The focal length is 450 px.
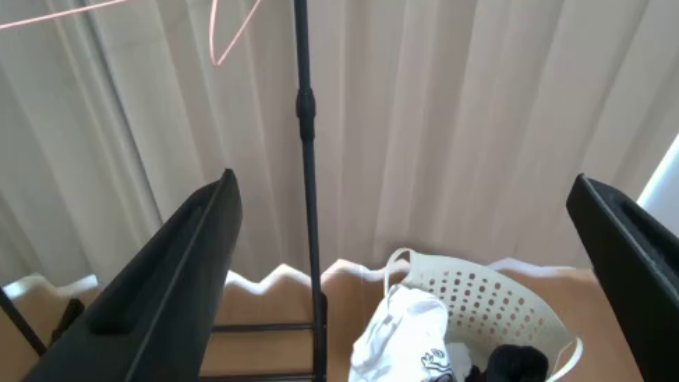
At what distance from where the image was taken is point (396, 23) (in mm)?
990

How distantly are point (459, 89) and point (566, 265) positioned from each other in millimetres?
882

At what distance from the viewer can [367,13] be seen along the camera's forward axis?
974 mm

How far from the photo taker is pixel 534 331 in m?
1.094

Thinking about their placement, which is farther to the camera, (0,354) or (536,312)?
(0,354)

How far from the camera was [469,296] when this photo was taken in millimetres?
1240

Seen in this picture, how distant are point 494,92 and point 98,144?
0.977m

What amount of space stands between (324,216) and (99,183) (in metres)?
0.602

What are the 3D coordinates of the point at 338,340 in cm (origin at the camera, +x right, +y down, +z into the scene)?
(-0.2, 45.8, 135.8)

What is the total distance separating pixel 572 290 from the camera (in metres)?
1.500

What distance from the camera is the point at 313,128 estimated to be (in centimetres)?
82.7

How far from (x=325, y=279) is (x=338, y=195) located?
366mm

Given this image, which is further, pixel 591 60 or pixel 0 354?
pixel 0 354

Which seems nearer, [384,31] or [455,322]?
[384,31]

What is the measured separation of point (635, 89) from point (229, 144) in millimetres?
1049

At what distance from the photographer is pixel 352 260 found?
4.998 feet

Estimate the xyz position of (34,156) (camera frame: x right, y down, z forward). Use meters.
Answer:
(-0.731, -0.080, 1.136)

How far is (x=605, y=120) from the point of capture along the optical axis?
1.178 metres

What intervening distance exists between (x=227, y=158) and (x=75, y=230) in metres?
0.488

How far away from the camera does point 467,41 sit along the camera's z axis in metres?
1.022

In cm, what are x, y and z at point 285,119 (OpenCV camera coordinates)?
(-12.9, -17.4, 112.5)
